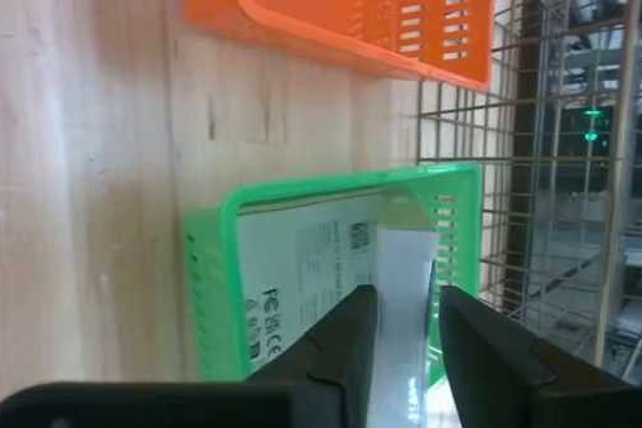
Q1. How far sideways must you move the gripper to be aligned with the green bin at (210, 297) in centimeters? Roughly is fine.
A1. left by 6

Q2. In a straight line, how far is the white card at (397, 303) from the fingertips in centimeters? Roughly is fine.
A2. 1

